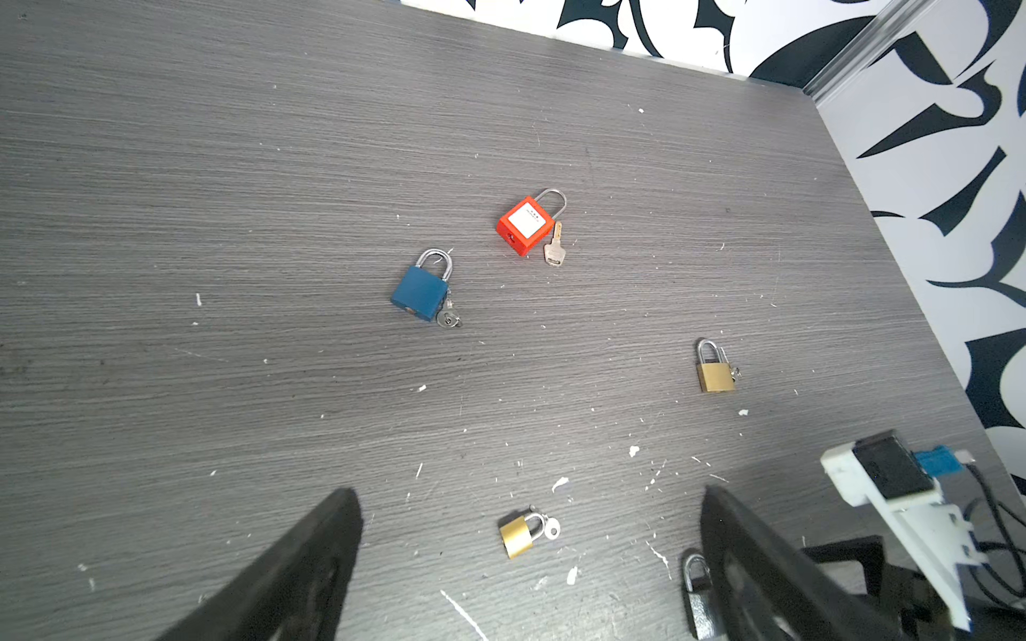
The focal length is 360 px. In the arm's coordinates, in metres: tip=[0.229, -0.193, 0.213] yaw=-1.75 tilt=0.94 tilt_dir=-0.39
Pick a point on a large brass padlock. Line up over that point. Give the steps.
Large brass padlock: at (518, 539)
Spot straight below the gripper: (447, 497)
Error right in the picture ~ 0.053 m
Error up in the picture ~ -0.026 m
Picture right, in the arm's axes = (cos(yaw), sin(yaw)) = (cos(-1.75), sin(-1.75)) = (-0.178, -0.984)
Picture up, in the arm's axes = (-sin(yaw), cos(yaw)) = (0.984, -0.178)
Move = error right * picture right + error up * picture up = 0.053 * (-0.178, -0.984) + (-0.026) * (0.984, -0.178) = (-0.035, -0.048) m
New position = tip + move = (0.229, -0.193) + (-0.035, -0.048) = (0.194, -0.241) m
Length of the move = sqrt((-0.035)**2 + (-0.048)**2) = 0.059 m
Lined up before moving (within 0.02 m)? 0.059 >= 0.02, so no
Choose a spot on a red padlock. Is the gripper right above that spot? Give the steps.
Red padlock: at (525, 225)
Spot straight below the gripper: (447, 497)
Error right in the picture ~ 0.055 m
Error up in the picture ~ 0.225 m
Picture right, in the arm's axes = (cos(yaw), sin(yaw)) = (cos(-1.75), sin(-1.75)) = (-0.178, -0.984)
Picture up, in the arm's axes = (-sin(yaw), cos(yaw)) = (0.984, -0.178)
Move = error right * picture right + error up * picture up = 0.055 * (-0.178, -0.984) + 0.225 * (0.984, -0.178) = (0.212, -0.094) m
New position = tip + move = (0.229, -0.193) + (0.212, -0.094) = (0.441, -0.287) m
Length of the move = sqrt(0.212**2 + (-0.094)**2) = 0.232 m
Lined up (within 0.02 m)? 0.232 >= 0.02, so no
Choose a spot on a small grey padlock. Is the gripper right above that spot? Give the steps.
Small grey padlock: at (696, 588)
Spot straight below the gripper: (447, 497)
Error right in the picture ~ 0.207 m
Error up in the picture ~ -0.066 m
Picture right, in the arm's axes = (cos(yaw), sin(yaw)) = (cos(-1.75), sin(-1.75)) = (-0.178, -0.984)
Picture up, in the arm's axes = (-sin(yaw), cos(yaw)) = (0.984, -0.178)
Move = error right * picture right + error up * picture up = 0.207 * (-0.178, -0.984) + (-0.066) * (0.984, -0.178) = (-0.102, -0.192) m
New position = tip + move = (0.229, -0.193) + (-0.102, -0.192) = (0.127, -0.385) m
Length of the move = sqrt((-0.102)**2 + (-0.192)**2) = 0.217 m
Lined up (within 0.02 m)? 0.217 >= 0.02, so no
